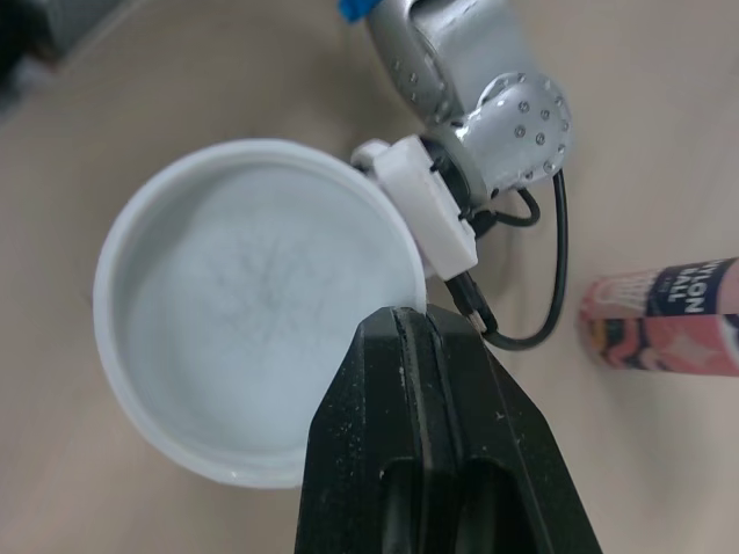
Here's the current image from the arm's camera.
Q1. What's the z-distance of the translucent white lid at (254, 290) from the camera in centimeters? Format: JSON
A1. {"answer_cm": 10.4}

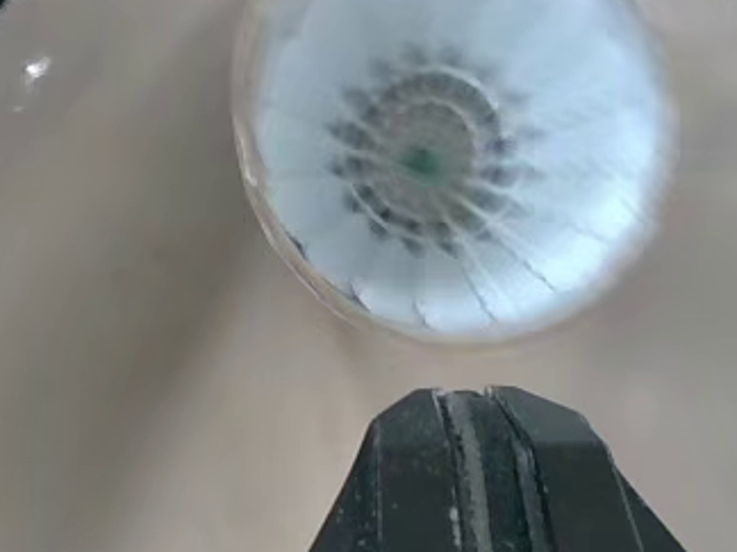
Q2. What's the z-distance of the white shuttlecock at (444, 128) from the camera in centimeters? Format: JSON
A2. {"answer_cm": 18.3}

